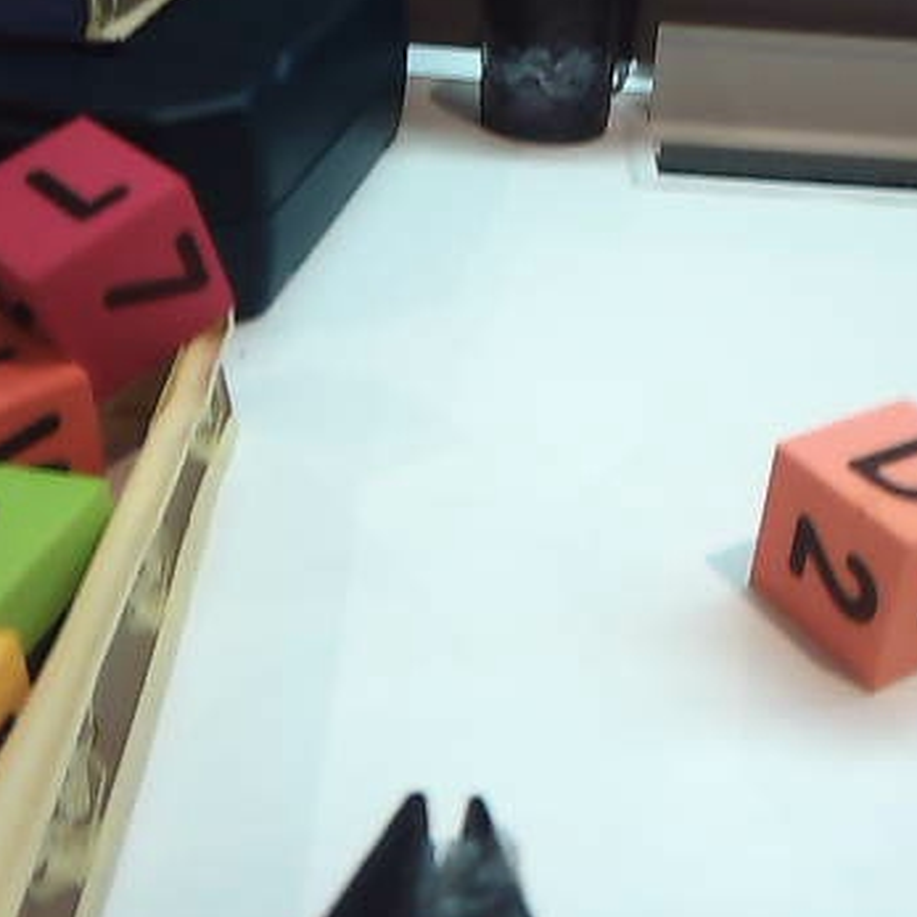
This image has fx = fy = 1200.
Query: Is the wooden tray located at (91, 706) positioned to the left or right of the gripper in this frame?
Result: left
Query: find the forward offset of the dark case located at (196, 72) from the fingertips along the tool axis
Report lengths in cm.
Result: approx. 37.3 centimeters
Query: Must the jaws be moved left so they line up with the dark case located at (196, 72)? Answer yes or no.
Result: yes
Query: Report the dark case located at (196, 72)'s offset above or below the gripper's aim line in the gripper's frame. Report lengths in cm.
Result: down by 4.2 centimeters
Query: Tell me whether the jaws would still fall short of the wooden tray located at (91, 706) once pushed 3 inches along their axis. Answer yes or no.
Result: yes
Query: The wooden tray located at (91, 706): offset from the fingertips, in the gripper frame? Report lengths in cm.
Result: left by 8.8 centimeters, down by 10.3 centimeters and forward by 11.7 centimeters
